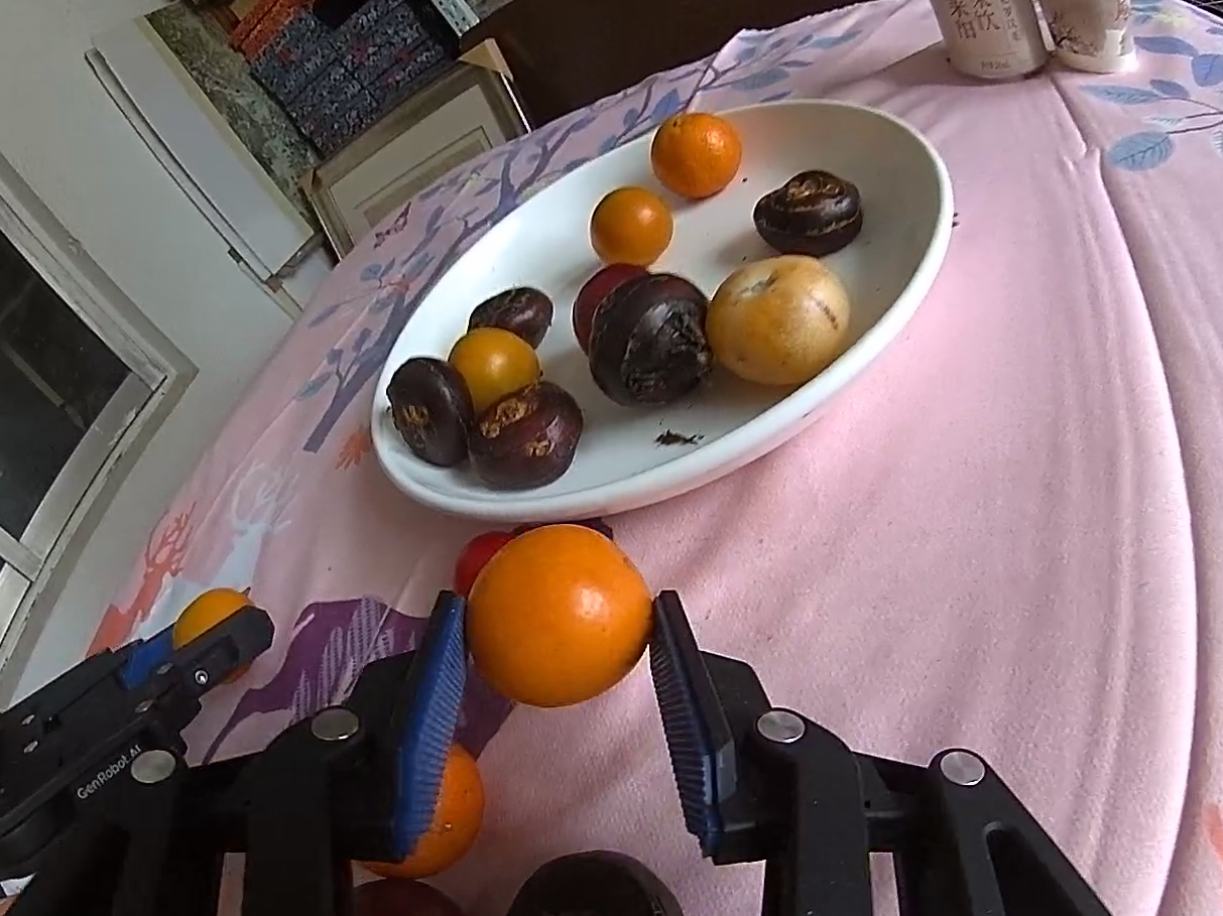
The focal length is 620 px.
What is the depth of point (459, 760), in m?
0.146
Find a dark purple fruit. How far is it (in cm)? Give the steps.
Location: (648, 341)
Opposite edges: (650, 274), (650, 404)
Size in pixels = 404 - 274 = 130 px
Real size ≈ 4.0 cm
Distance from the camera = focal length * real size / size in pixels = 620 * 4.0 / 130 = 19.1 cm
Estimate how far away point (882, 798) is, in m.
0.064
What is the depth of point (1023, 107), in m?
0.208
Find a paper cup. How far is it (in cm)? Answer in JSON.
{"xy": [990, 13], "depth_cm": 20.3}
